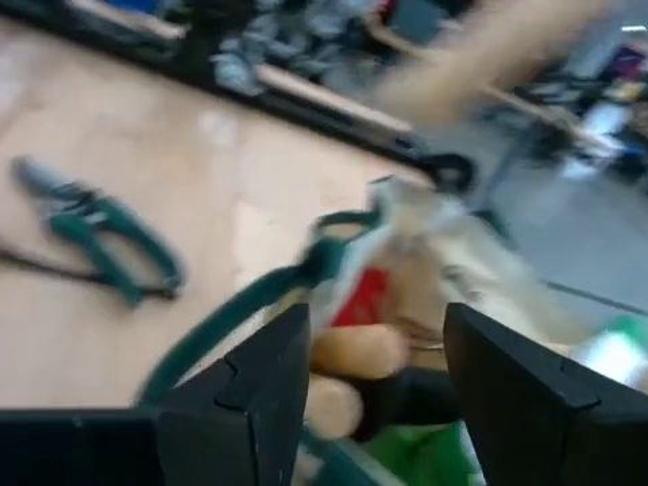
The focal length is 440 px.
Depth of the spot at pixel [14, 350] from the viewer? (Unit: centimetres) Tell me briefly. 23.1 cm.
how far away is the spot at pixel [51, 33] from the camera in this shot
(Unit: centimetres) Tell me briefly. 49.8 cm or so.
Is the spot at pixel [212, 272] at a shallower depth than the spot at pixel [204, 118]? yes
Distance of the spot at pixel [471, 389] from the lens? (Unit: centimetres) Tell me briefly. It's 8.8 cm away.
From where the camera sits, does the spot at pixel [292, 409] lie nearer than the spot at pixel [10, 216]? yes
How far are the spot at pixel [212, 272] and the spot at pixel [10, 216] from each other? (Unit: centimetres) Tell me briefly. Just about 13.7 cm.
